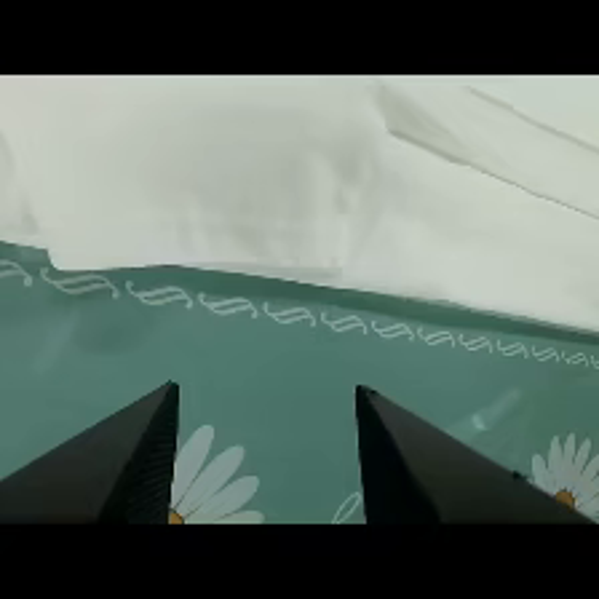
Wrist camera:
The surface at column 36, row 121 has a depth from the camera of 24.8 cm.
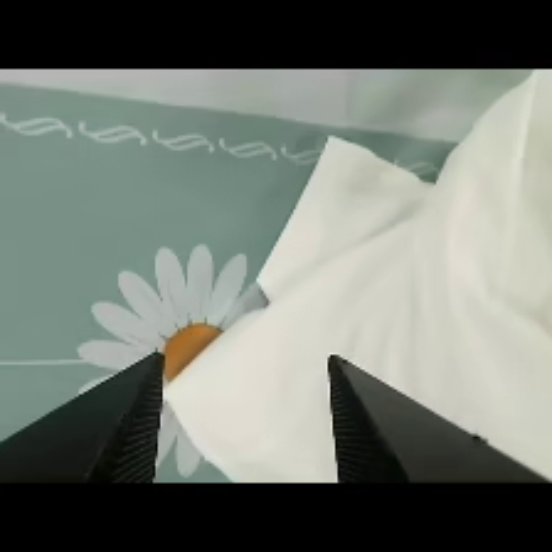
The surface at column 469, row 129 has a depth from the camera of 35.7 cm.
